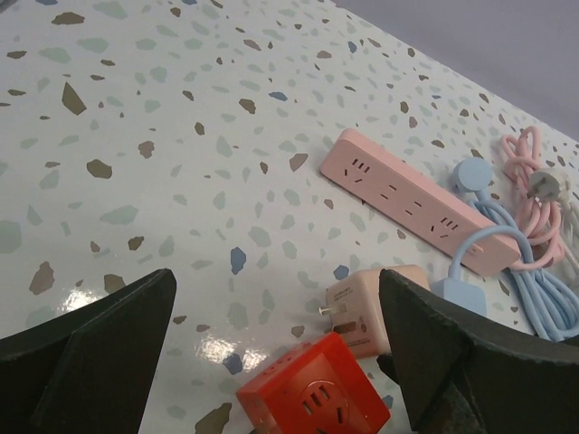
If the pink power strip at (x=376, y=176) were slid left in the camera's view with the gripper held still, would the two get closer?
yes
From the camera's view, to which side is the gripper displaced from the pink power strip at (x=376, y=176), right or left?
left
